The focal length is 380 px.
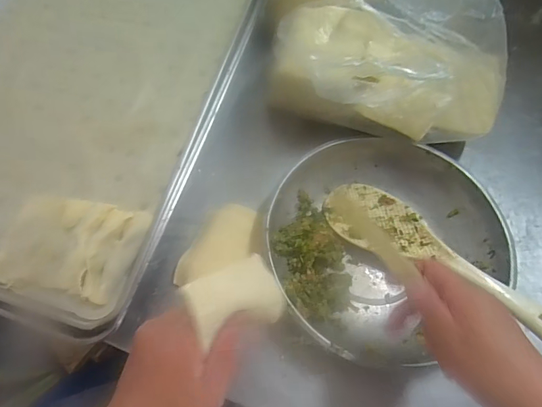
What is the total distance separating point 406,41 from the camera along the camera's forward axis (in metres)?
0.433

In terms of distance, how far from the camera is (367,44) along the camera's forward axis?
0.439 m

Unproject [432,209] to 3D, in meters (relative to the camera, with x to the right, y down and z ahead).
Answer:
(0.191, 0.008, 0.469)

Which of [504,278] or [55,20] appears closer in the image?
[504,278]

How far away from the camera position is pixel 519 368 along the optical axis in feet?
0.786

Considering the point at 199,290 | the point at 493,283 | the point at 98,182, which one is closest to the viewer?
the point at 199,290

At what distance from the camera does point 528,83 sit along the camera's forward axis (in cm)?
56.0

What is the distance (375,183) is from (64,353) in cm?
47.1

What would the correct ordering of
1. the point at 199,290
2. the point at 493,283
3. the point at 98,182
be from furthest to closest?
the point at 98,182 → the point at 493,283 → the point at 199,290

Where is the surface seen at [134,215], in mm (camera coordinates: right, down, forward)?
(-149, 13, 399)

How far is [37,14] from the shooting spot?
556 mm

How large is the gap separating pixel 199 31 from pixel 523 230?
1.576ft

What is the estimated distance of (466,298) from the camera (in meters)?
0.274

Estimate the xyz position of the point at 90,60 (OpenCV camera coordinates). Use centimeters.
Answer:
(-25.9, -20.4, 52.0)

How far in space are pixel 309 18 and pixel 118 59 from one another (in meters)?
0.270

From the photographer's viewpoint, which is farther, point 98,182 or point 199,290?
point 98,182

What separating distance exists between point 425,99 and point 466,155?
149 mm

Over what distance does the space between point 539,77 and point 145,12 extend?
573 mm

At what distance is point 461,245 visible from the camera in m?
0.447

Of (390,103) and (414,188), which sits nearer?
(390,103)

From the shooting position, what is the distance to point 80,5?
560 mm

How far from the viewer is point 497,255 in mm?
419

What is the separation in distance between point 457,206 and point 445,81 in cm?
14.1
